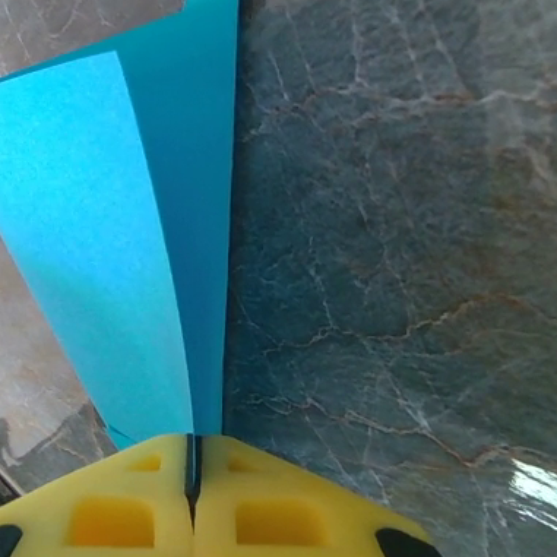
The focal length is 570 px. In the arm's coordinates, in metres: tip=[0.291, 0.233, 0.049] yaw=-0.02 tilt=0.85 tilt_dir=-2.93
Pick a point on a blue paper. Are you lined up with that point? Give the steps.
Blue paper: pixel (94, 154)
Where the gripper would land if it went straight down: (325, 364)
Error right in the picture ≈ -0.039 m
Error up in the picture ≈ 0.037 m
Picture right, in the arm's axes = (cos(yaw), sin(yaw)) = (cos(-0.02), sin(-0.02)) = (1.000, -0.020)
Picture up, in the arm's axes = (-sin(yaw), cos(yaw)) = (0.020, 1.000)
Move = error right × picture right + error up × picture up = -0.039 × (1.000, -0.020) + 0.037 × (0.020, 1.000) = (-0.038, 0.038) m
New position = tip + move = (0.291, 0.233) + (-0.038, 0.038) = (0.253, 0.271) m
Length of the move = √((-0.038)² + 0.038²) = 0.054 m
Lined up (within 0.02 m)? 0.054 ≥ 0.02, so no
